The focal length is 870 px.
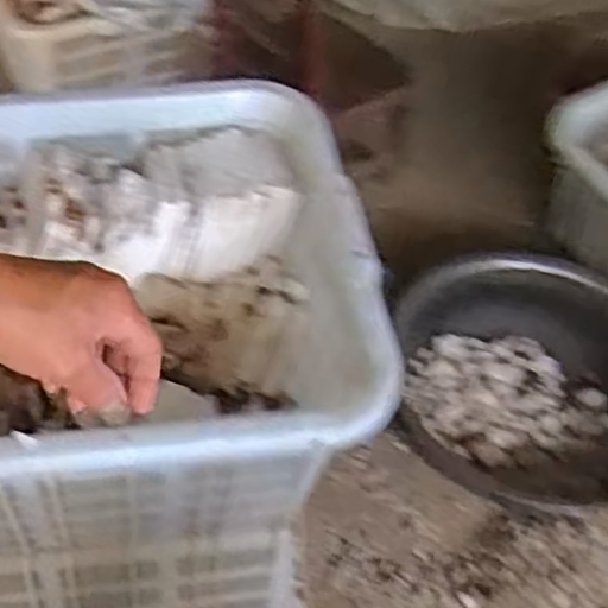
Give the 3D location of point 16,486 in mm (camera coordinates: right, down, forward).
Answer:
(-242, 154, 698)

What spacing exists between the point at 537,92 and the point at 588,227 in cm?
35.2

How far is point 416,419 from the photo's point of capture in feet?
4.41

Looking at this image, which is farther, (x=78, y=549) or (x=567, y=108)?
(x=567, y=108)

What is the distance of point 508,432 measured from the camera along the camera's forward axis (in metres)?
1.35

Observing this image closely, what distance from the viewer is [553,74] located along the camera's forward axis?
5.472 feet

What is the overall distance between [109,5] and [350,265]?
2.826ft

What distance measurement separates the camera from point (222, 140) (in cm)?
93.6

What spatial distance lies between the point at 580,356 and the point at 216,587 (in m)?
0.73

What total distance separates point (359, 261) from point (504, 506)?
601 mm

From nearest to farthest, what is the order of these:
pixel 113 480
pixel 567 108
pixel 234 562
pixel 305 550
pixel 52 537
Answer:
pixel 113 480 < pixel 52 537 < pixel 234 562 < pixel 305 550 < pixel 567 108

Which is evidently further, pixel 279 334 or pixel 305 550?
pixel 305 550

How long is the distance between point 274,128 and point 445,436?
2.010 feet

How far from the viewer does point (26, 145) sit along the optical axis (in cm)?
91.4

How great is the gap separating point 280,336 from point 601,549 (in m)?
0.60

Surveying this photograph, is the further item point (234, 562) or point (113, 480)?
point (234, 562)

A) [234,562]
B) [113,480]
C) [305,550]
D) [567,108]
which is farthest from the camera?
[567,108]

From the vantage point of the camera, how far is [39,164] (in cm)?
88.9

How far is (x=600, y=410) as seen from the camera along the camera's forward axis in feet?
4.49

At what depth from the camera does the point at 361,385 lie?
2.412 feet

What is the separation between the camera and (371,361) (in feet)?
2.37

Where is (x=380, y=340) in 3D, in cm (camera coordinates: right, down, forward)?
(6.1, 3.1, 73.3)

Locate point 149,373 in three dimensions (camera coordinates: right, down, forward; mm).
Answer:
(-83, 37, 455)
